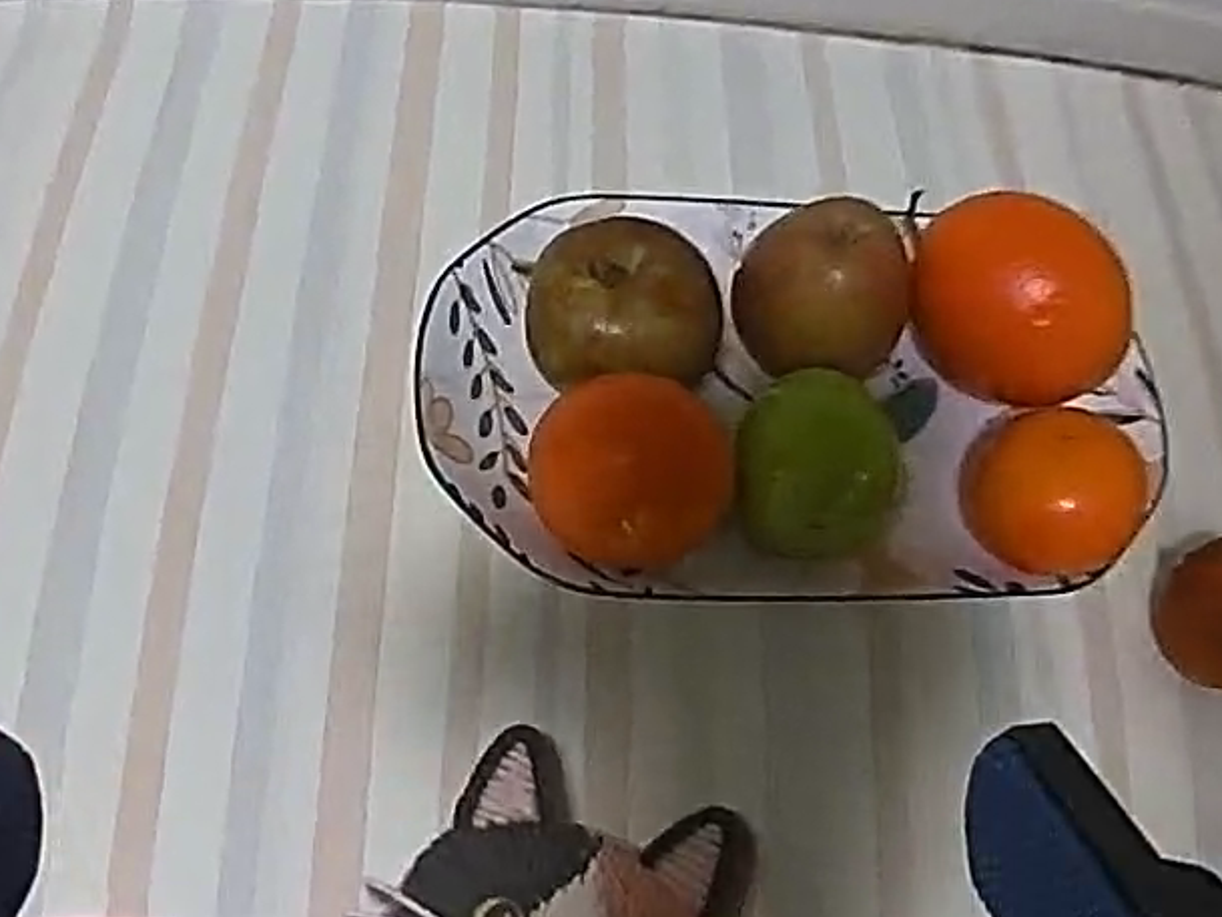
Q1. Is the brownish fruit near (815, 285) lost if only the right half of the frame is kept?
A1. No.

Q2. If a box is put right beside the orange near (1016, 285) on its left-hand side in the picture, is it horizontally closer to the brownish fruit near (815, 285) than the orange near (1016, 285) is?
A2. Yes.

